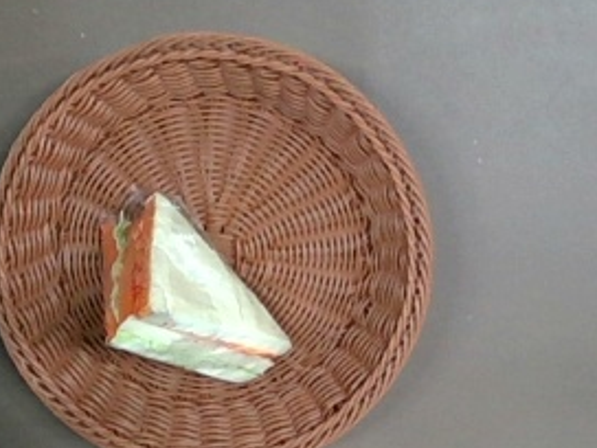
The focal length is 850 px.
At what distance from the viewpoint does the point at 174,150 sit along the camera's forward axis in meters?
0.586

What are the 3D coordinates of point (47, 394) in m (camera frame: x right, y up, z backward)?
(-0.168, -0.114, -0.562)

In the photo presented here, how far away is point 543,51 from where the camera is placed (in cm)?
60.6

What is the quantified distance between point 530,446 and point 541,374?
0.057 meters

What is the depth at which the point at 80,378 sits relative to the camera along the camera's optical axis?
0.581 metres

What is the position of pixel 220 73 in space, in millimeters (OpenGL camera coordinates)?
(-51, 98, -561)

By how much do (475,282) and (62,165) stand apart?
0.994 feet

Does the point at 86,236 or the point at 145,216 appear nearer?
the point at 145,216

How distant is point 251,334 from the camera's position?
0.551 meters

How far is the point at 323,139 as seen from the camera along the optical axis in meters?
0.583

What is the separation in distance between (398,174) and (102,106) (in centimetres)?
19.9

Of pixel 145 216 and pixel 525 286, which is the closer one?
pixel 145 216

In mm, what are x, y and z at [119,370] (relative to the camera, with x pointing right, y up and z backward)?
(-128, -105, -603)

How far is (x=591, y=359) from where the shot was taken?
63.2cm

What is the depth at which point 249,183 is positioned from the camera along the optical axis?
1.935ft

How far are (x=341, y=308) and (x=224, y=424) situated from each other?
4.58 inches

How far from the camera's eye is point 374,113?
545 millimetres

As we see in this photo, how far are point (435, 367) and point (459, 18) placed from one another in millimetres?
251

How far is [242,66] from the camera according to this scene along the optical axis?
0.549 m

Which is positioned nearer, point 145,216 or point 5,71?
point 145,216

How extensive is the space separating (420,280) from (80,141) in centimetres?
24.5
